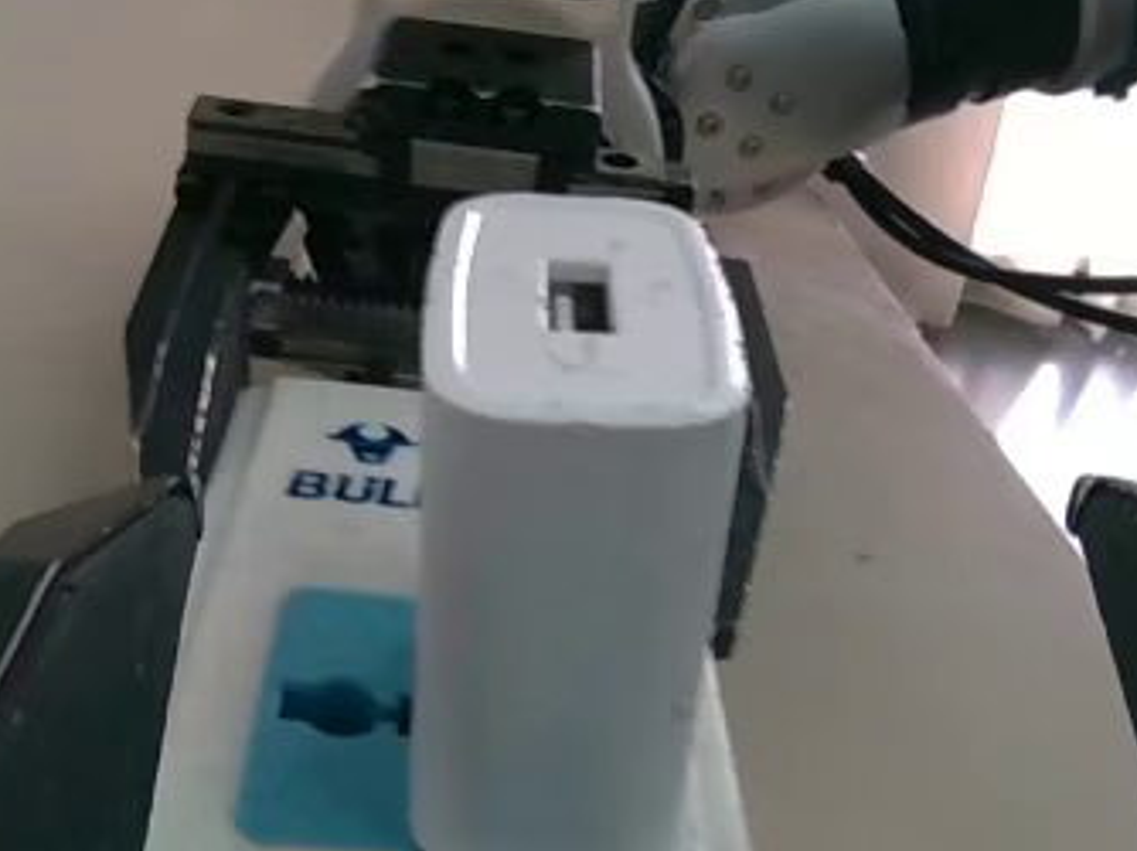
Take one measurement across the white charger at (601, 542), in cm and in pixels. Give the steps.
True span ≈ 2.5 cm
Edge pixels: (421, 537), (724, 546)
Apparent span = √((724 − 421)² + (546 − 537)²) = 303 px
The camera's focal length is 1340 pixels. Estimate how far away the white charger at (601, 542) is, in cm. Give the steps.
Depth = focal length × true span / apparent span = 1340 × 2.5 / 303 = 11.1 cm
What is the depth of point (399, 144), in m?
0.204
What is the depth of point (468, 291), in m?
0.110
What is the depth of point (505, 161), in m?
0.203
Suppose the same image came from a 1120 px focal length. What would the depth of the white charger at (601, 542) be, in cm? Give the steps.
Depth = focal length × true span / apparent span = 1120 × 2.5 / 303 = 9.2 cm
